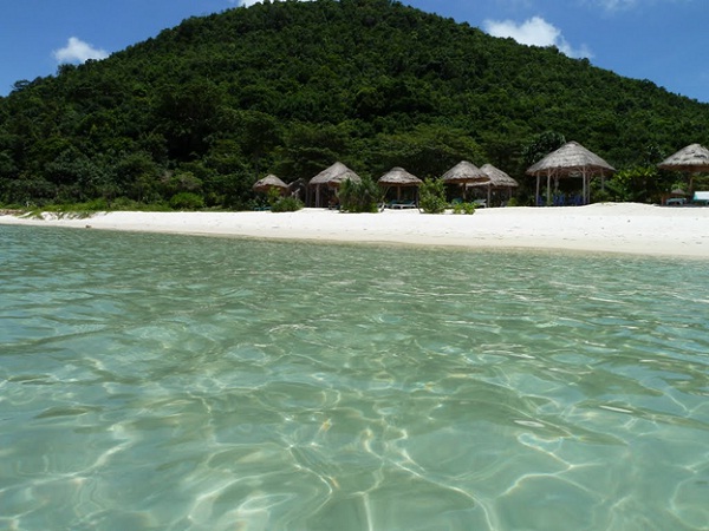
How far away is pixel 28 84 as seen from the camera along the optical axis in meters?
71.8

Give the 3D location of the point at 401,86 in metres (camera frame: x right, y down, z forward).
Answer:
(5.31, -20.35, 57.94)

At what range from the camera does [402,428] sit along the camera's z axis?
2498 millimetres

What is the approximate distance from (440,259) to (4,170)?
49.8m

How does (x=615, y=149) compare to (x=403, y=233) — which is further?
(x=615, y=149)

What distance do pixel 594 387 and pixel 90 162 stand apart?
48.7 meters

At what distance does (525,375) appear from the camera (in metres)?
3.26

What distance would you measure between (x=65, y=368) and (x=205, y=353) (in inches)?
34.7

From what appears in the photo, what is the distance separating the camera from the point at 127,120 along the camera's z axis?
56.0 metres

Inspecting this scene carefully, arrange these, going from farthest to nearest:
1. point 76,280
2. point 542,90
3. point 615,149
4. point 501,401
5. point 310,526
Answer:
point 542,90 → point 615,149 → point 76,280 → point 501,401 → point 310,526

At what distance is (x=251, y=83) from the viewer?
6538 cm

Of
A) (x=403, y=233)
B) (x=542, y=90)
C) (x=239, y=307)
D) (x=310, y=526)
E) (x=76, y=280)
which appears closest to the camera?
(x=310, y=526)

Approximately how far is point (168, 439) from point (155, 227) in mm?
20917

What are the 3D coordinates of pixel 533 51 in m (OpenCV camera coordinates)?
(24.42, -29.25, 69.50)

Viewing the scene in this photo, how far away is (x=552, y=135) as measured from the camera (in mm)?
32250

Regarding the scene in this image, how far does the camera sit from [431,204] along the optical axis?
2286cm

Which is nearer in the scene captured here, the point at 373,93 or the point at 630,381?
the point at 630,381

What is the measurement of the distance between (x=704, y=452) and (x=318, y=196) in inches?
1186

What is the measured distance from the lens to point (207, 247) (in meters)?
12.8

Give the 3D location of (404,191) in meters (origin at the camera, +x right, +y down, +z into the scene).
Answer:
(3.55, -5.22, 36.03)

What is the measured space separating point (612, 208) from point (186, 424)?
21183 mm

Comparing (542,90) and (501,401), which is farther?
(542,90)

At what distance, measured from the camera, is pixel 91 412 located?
2.64 metres
